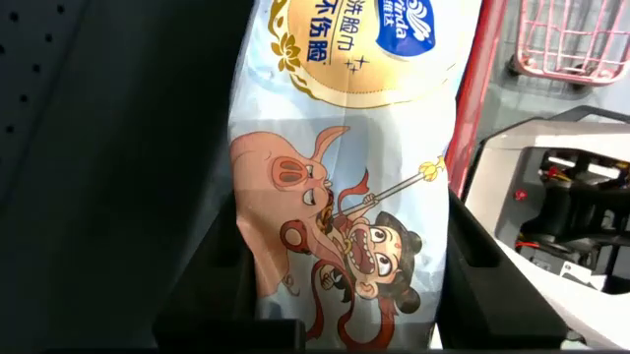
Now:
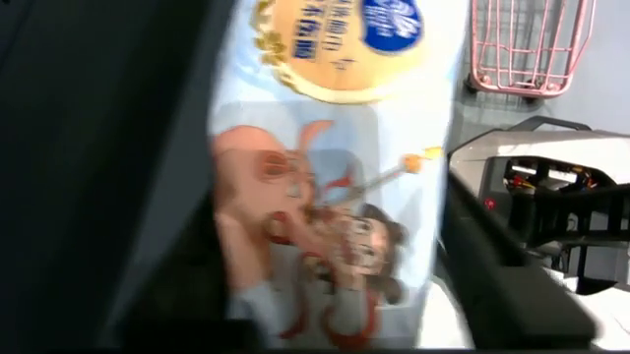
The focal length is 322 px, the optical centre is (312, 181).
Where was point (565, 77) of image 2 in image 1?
[621, 63]
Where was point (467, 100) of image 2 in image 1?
[507, 83]
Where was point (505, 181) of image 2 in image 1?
[540, 172]
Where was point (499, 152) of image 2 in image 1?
[537, 142]
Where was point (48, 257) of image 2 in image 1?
[116, 229]
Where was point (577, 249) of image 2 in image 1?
[608, 248]
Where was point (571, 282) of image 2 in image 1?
[597, 280]
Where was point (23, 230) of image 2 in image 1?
[93, 203]
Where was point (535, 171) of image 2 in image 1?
[574, 164]
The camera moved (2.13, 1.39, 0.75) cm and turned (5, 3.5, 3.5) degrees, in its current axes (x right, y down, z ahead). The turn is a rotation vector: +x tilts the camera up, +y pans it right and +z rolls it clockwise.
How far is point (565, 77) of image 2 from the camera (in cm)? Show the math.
Match in image 1: (621, 63)
Lens distortion: small
Corrected for the turn = (621, 63) rotated by (-5, -3.5, -3.5) degrees = (571, 83)
Shift in x = 571 − 565 = 6 px, too small to triangulate
Depth by eye ≈ 91.7 cm
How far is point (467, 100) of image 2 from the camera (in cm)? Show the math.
Match in image 1: (507, 83)
Lens distortion: small
Corrected for the turn = (507, 83) rotated by (-5, -3.5, -3.5) degrees = (472, 105)
Shift in x = 472 − 467 = 5 px, too small to triangulate
Depth by eye ≈ 99.1 cm
